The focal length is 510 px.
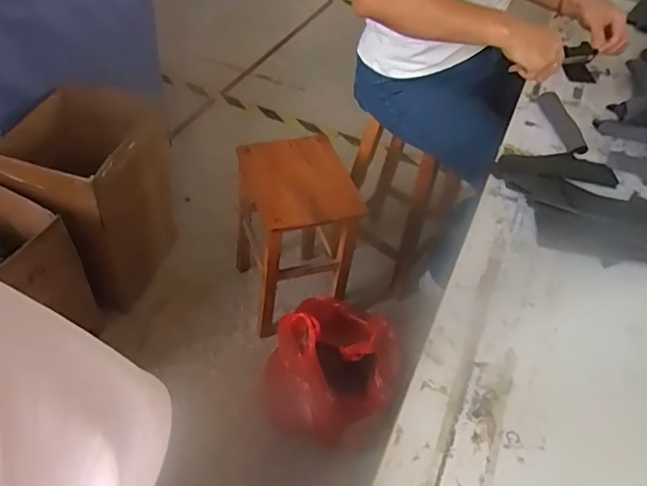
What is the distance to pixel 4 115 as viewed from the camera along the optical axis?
1.307 m

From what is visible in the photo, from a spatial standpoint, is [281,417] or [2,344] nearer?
[2,344]

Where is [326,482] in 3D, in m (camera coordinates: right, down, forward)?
(0.005, 0.536, 1.147)

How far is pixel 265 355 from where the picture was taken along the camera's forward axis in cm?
144.9

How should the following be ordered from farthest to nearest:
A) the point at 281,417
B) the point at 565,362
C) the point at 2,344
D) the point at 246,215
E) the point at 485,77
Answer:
1. the point at 246,215
2. the point at 281,417
3. the point at 485,77
4. the point at 565,362
5. the point at 2,344

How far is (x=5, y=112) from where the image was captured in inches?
51.40

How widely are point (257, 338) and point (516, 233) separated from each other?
94.9cm

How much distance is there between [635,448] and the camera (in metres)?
0.516

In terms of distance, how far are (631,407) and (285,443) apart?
2.784 feet

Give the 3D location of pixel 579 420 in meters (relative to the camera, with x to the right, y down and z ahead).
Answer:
(0.255, 0.177, 0.530)

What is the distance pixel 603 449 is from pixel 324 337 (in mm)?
748

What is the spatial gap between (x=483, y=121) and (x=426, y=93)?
0.181m

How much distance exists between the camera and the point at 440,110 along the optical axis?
45.70 inches

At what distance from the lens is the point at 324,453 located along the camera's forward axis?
1.174m

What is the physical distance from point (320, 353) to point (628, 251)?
68.0 centimetres

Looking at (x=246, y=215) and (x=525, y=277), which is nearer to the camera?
(x=525, y=277)

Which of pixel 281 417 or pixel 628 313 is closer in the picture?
pixel 628 313

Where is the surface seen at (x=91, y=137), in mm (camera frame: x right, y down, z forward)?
(-636, -289, 1344)

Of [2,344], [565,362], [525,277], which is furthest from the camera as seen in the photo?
[525,277]

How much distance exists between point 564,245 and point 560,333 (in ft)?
0.500

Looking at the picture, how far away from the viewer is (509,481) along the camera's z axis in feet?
1.564

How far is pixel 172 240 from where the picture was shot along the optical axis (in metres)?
1.593

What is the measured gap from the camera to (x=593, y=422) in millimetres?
531
